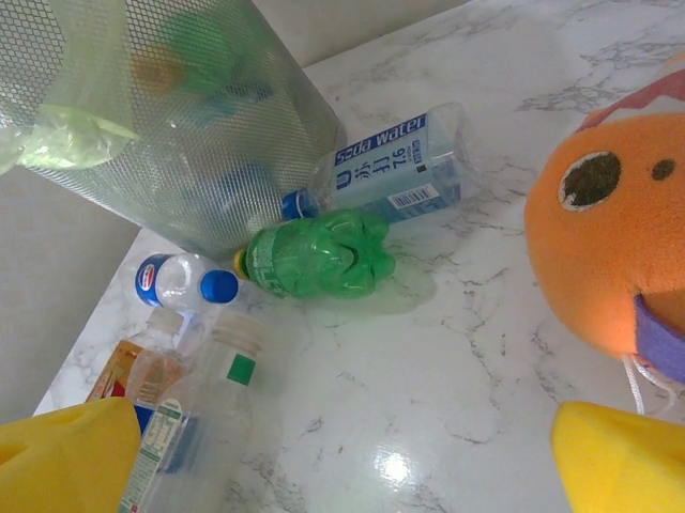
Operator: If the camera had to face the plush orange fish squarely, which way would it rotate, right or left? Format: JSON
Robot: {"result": "right"}
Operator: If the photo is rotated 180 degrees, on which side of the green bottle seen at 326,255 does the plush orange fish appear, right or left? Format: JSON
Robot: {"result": "left"}
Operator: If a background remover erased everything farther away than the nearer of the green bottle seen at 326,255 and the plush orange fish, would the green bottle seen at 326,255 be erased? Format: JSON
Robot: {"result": "yes"}
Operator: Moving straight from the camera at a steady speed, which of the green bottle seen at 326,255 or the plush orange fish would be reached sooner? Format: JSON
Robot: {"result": "the plush orange fish"}
